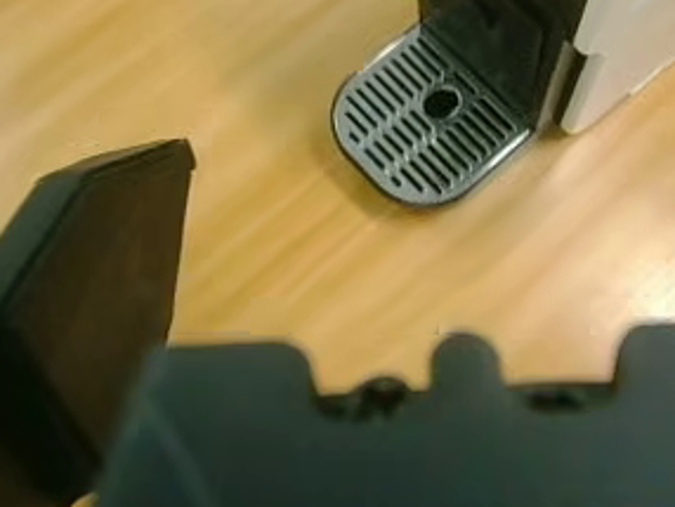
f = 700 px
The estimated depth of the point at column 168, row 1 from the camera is 400 mm.
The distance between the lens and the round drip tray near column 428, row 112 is 338 mm.
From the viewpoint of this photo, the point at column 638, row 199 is 338 mm away.
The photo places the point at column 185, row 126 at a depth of 380 mm.
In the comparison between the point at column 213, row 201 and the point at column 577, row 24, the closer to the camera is the point at column 577, row 24.
